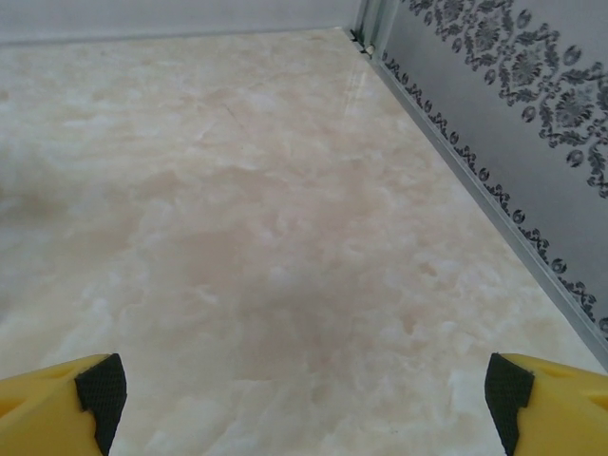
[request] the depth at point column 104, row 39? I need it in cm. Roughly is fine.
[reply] about 41 cm
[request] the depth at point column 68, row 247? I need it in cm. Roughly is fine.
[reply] about 25 cm
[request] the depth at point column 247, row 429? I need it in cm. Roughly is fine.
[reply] about 20 cm
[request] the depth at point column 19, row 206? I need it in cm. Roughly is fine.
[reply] about 26 cm
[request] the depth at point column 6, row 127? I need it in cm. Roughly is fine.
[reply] about 31 cm
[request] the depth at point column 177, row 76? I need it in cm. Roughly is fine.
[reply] about 38 cm
